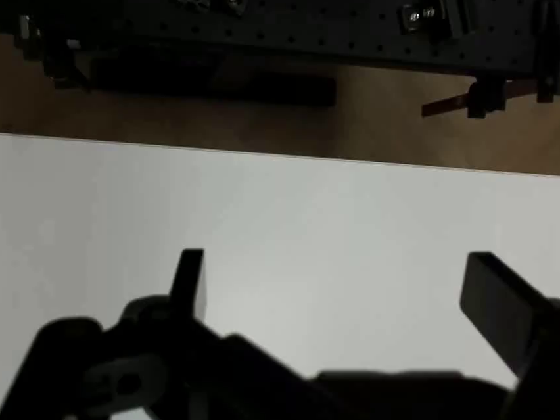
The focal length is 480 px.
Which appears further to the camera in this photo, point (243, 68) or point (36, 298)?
point (243, 68)

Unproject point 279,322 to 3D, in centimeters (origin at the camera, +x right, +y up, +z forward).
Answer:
(-0.2, -12.1, 52.0)

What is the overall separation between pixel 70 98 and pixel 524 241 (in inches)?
39.73

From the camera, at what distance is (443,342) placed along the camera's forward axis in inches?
22.56

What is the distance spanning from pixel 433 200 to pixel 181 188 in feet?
0.910

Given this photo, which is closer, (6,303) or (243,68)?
(6,303)

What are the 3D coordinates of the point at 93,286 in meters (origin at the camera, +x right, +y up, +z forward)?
(-0.185, -0.076, 0.466)

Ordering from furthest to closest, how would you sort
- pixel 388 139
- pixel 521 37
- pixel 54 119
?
pixel 388 139
pixel 54 119
pixel 521 37

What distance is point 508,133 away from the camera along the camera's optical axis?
4.701 ft

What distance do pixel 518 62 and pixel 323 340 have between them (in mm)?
359

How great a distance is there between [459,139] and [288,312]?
1050 millimetres

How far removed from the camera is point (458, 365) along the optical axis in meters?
0.581

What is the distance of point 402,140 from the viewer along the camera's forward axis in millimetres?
1353

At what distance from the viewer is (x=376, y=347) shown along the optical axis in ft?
1.813

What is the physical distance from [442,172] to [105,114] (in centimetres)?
87.8

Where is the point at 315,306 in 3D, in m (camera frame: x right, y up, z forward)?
(0.037, -0.105, 0.528)

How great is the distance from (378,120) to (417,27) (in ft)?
2.819

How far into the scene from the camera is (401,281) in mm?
551

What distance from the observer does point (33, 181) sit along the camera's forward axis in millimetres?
440

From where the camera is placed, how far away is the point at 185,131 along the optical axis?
1.206m

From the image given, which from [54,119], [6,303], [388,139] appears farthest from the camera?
[388,139]

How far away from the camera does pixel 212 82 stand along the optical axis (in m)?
1.174

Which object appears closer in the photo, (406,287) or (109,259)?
(109,259)
